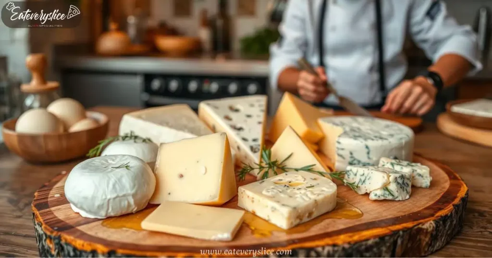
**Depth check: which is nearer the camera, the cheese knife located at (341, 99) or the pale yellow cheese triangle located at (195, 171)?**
The pale yellow cheese triangle.

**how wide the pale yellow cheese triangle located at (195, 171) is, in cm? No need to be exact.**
8 cm.

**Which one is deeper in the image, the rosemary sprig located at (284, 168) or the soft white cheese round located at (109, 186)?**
The rosemary sprig.

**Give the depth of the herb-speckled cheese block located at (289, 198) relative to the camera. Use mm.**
675 mm.

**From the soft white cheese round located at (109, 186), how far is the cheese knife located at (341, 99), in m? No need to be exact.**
0.50 m.

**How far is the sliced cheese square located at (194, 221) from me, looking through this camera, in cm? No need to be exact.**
65 cm.

